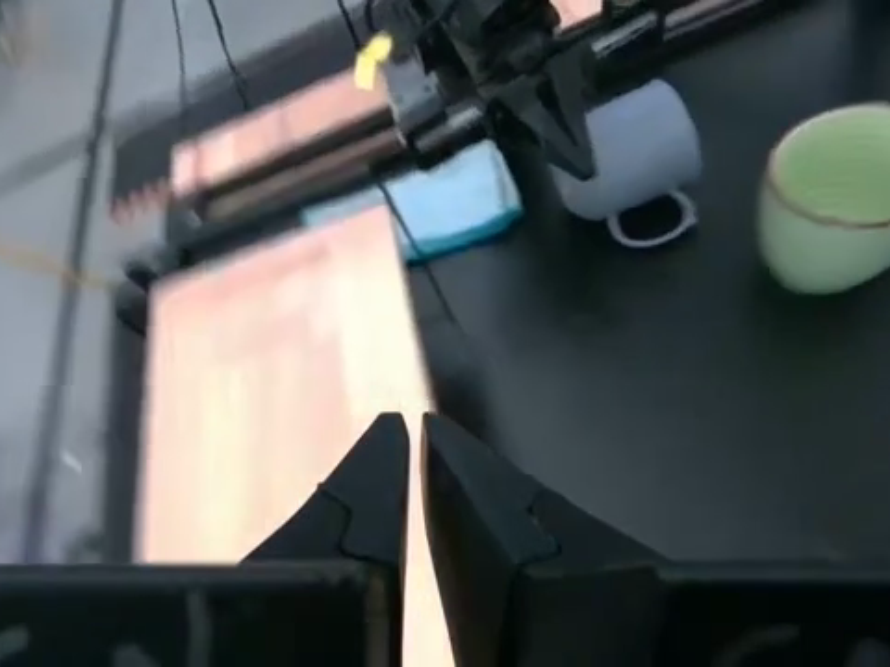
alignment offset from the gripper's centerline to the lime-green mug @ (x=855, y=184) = Right by 27.4 centimeters, up by 2.3 centimeters.
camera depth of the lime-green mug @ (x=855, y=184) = 34.1 centimeters.
